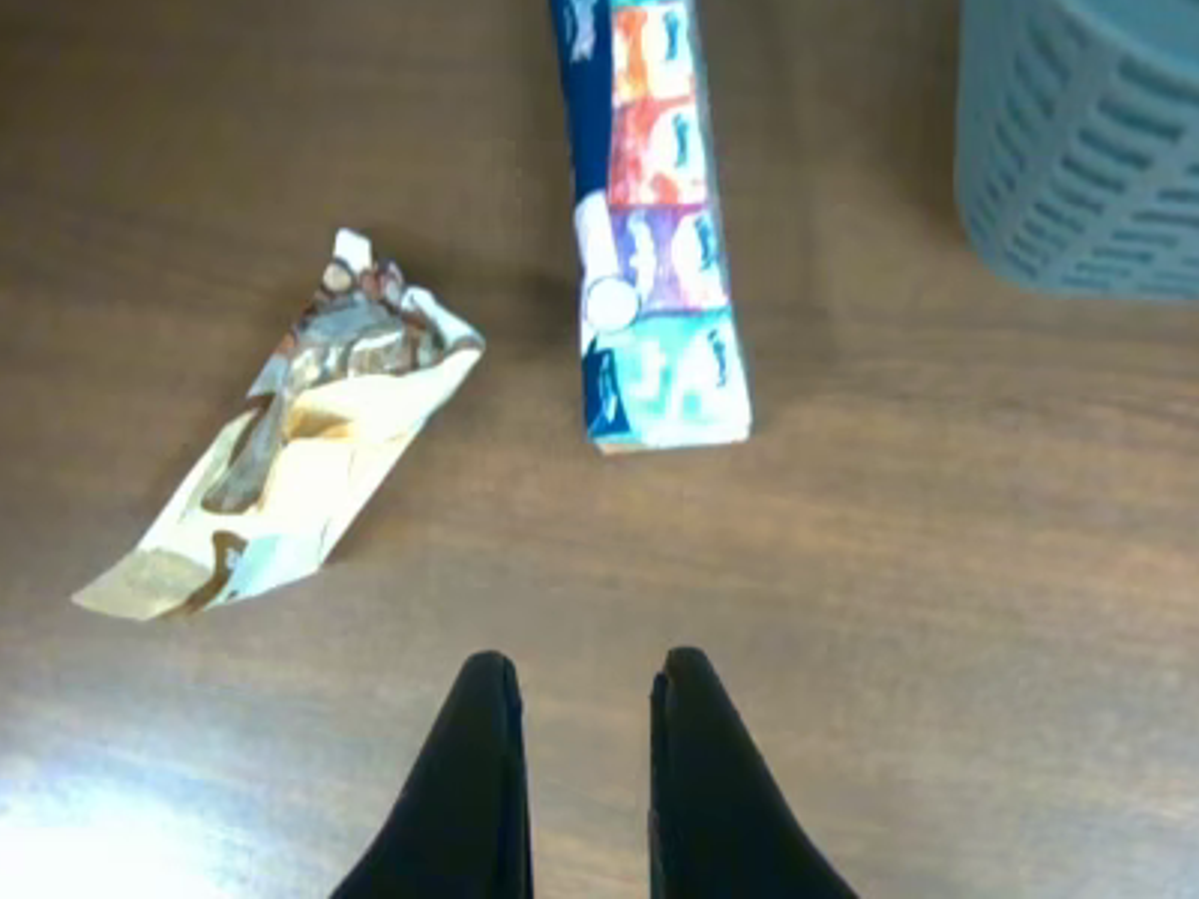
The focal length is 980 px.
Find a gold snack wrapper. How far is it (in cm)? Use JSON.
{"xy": [373, 361], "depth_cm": 45.6}
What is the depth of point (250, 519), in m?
0.433
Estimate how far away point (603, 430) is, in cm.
43.3
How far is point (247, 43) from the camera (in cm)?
56.4
